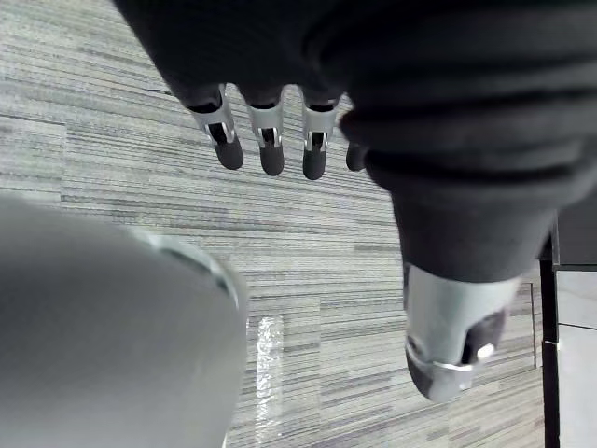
Q: does the camera sit more than 9.4 centimetres from the surface at (579, 186)
A: No.
Q: How far from the camera would you say the surface at (511, 349) is?
A: Approximately 88.8 centimetres.
Q: What's the camera depth reading for the surface at (487, 427)?
A: Approximately 80.4 centimetres.
Q: Guess how far the surface at (328, 270) is from the lens.
A: Approximately 61.4 centimetres.
Q: What distance separates the surface at (328, 270) from the surface at (260, 189)?
A: Approximately 22.4 centimetres.
Q: How far into the scene is the surface at (378, 349), counting from the camera?
A: Approximately 65.6 centimetres.
Q: depth from camera for the surface at (191, 189)
A: Approximately 49.6 centimetres.
Q: Are the camera and the surface at (260, 189) separated by more than 92 centimetres?
A: No.
